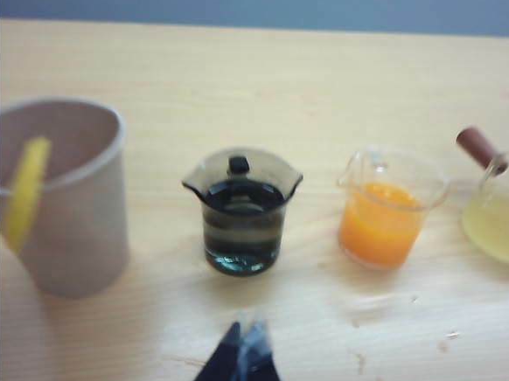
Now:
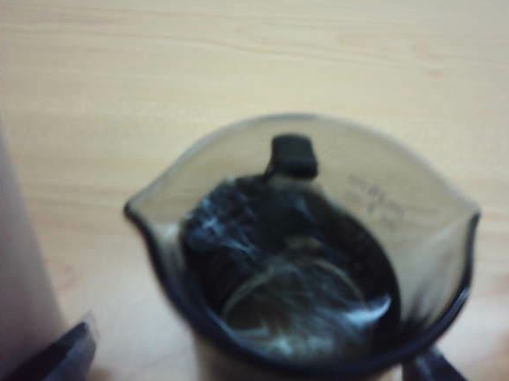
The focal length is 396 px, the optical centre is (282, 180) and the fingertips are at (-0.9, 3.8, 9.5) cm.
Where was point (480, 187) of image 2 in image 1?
[326, 173]
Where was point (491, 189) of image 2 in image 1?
[333, 174]
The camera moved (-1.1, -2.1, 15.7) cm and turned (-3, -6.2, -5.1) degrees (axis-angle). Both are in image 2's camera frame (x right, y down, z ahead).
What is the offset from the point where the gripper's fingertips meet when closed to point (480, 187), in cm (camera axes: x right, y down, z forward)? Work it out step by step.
In image 1: (326, 173)
Lens distortion: small
Corrected for the turn = (326, 173) rotated by (3, 6.2, 5.1) degrees = (372, 158)
Parallax in x = 372 − 480 = -108 px
Pixels from centre = 372 − 282 = 90 px
Depth = (focal length × move right − pixels from centre × move ahead) / parallax = (396 × (-1.1) − 90 × 15.7) / (-108) = (-435.6 − 1413) / (-108) = -1848.6 / (-108) = 17.1 cm
Right of the camera = (x − centre x) × depth / focal length = (480 − 282) × 17.1 / 396 = 8.6 cm
Down from the camera = (y − centre y) × depth / focal length = (187 − 180) × 17.1 / 396 = 0.3 cm
Offset = (right, down, depth) − fingertips = (8.6, 0.3, 17.1) − (-0.9, 3.8, 9.5) = (9.5, -3.5, 7.6) cm
Between the fingers? no
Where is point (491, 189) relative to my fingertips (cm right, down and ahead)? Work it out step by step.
In image 1: (333, 174)
Lens distortion: small
Corrected for the turn = (333, 174) rotated by (3, 6.2, 5.1) degrees = (379, 160)
Parallax in x = 379 − 491 = -112 px
Pixels from centre = 379 − 282 = 97 px
Depth = (focal length × move right − pixels from centre × move ahead) / parallax = (396 × (-1.1) − 97 × 15.7) / (-112) = (-435.6 − 1522.9) / (-112) = -1958.5 / (-112) = 17.5 cm
Right of the camera = (x − centre x) × depth / focal length = (491 − 282) × 17.5 / 396 = 9.2 cm
Down from the camera = (y − centre y) × depth / focal length = (189 − 180) × 17.5 / 396 = 0.4 cm
Offset = (right, down, depth) − fingertips = (9.2, 0.4, 17.5) − (-0.9, 3.8, 9.5) = (10.1, -3.4, 8.0) cm
Between the fingers? no
